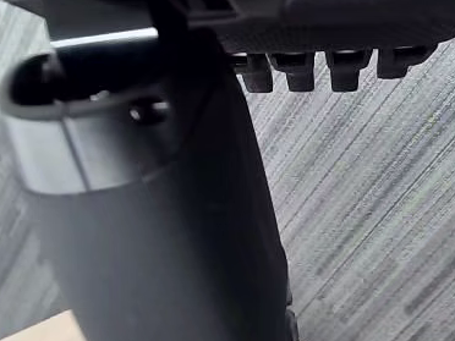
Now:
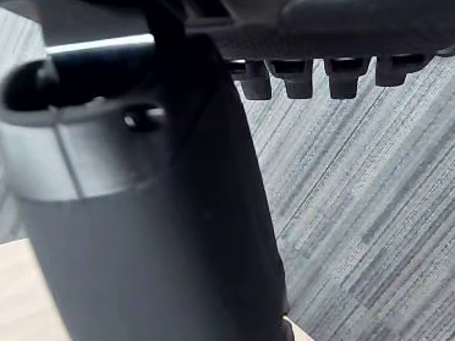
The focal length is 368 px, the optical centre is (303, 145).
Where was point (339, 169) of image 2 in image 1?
[383, 234]
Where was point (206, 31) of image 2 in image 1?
on the gripper
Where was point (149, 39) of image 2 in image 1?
moved
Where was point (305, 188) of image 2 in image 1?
[345, 250]
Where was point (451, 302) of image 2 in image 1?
out of view
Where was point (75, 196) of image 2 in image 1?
moved
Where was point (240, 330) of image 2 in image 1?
on the gripper
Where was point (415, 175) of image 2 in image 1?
out of view
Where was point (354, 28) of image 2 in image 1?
on the gripper
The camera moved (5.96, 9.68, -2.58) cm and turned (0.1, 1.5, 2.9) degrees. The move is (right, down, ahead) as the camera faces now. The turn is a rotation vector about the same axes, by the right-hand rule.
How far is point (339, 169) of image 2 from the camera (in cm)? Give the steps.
Match in image 1: (383, 234)
Lens distortion: small
Without the rotation = (383, 234) rotated by (-0.1, -1.5, -2.9) degrees = (377, 230)
Parallax in y = 230 − 169 = 61 px
Pixels from centre = 230 − 145 = 85 px
Depth = (focal length × move down − pixels from centre × move ahead) ÷ parallax = (368 × 9.68 − 85 × (-2.58)) ÷ 61 = (3562.24 − (-219.3)) ÷ 61 = 3781.54 ÷ 61 = 62.0 cm
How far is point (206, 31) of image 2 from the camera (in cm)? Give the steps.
Match in image 1: it moves with the camera, so can't triangulate
Depth by eye ≈ 6.1 cm
